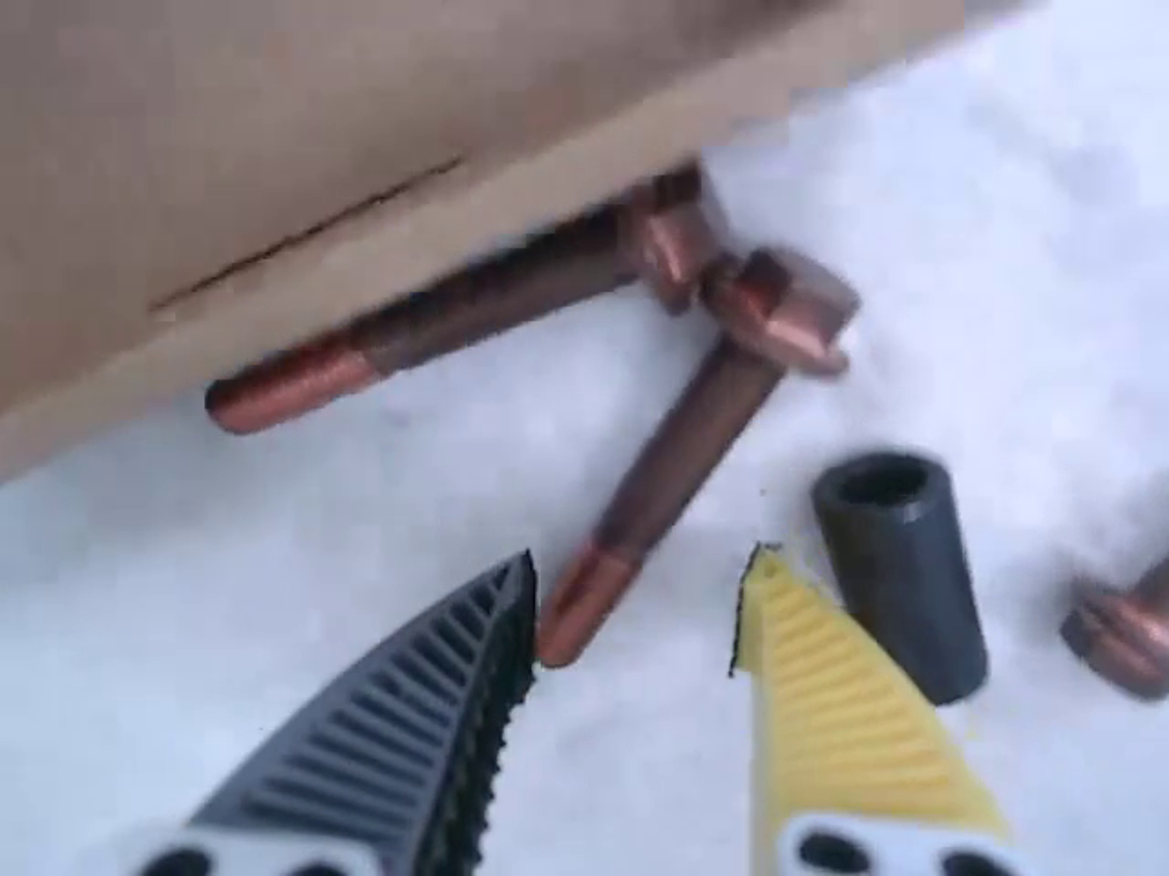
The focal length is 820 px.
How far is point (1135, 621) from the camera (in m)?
0.118
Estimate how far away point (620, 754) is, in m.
0.159
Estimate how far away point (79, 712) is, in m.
0.163
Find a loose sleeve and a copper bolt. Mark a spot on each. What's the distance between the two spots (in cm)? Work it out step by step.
Loose sleeve: at (899, 572), depth ≈ 12.2 cm
Copper bolt: at (685, 448), depth ≈ 12.1 cm
Difference in the image plane ≈ 3.7 cm
Depth difference = 12.2 − 12.1 = 0.1 cm
Straight-line distance = √(difference in the image plane² + depth difference²) = √(3.7² + 0.1²) = 3.7 cm
